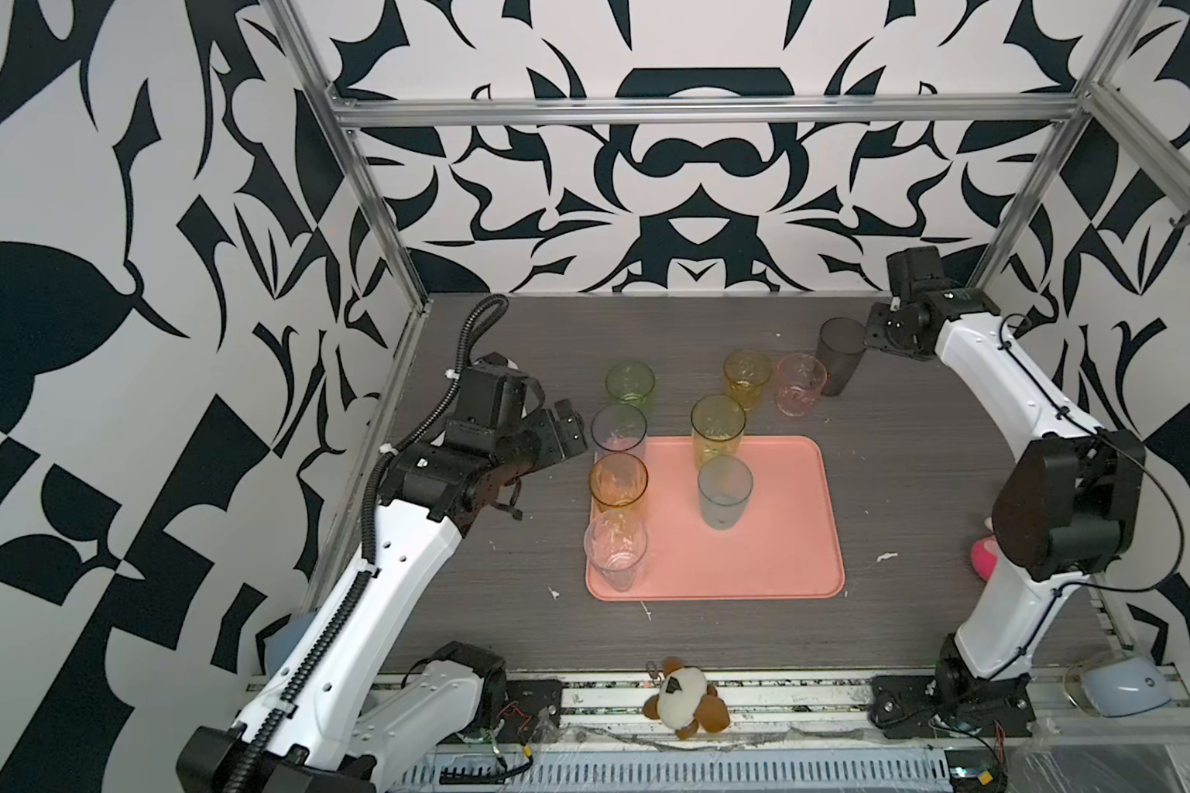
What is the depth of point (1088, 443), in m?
0.515
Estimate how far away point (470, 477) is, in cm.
50.6
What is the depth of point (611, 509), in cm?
79.4
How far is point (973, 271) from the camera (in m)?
1.252
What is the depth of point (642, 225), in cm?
116.5
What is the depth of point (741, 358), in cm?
102.3
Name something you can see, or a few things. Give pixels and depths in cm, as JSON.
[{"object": "clear glass", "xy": [619, 550], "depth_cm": 87.9}, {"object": "short green glass", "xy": [626, 382], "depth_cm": 102.4}, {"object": "orange translucent glass", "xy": [615, 482], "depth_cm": 88.4}, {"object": "blue translucent glass", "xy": [614, 426], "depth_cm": 88.1}, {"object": "dark grey glass", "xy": [844, 341], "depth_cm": 99.1}]
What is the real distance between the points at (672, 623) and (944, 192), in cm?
89.9
